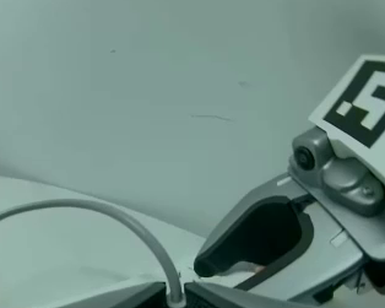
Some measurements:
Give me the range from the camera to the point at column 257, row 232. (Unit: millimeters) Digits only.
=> 145
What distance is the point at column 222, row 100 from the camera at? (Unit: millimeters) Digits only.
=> 253
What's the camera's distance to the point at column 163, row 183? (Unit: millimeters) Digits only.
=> 284
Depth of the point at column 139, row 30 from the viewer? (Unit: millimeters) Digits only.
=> 253
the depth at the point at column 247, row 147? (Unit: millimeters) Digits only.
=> 257
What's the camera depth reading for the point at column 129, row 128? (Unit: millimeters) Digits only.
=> 279
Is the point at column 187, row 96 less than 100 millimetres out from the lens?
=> no
